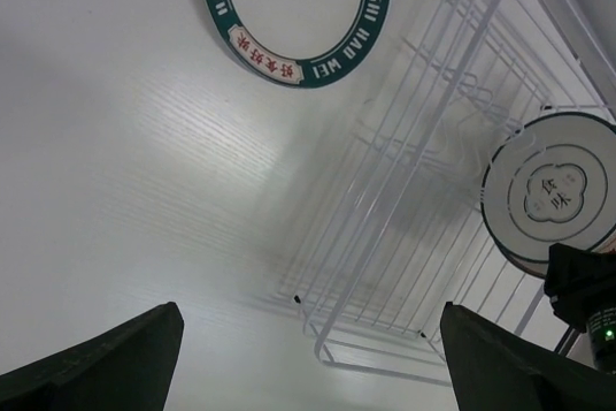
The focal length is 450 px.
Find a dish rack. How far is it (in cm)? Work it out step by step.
Position in the image: (400, 245)
Endpoints: (369, 372), (552, 21)
Span in the image = √((552 - 369)² + (372 - 21)²) = 396 px
Real span ≈ 51.6 cm
Depth = focal length × real span / span in the image = 450 × 51.6 / 396 = 58.6 cm
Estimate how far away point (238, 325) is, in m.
0.494
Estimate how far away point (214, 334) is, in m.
0.482
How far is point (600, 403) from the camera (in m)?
0.064
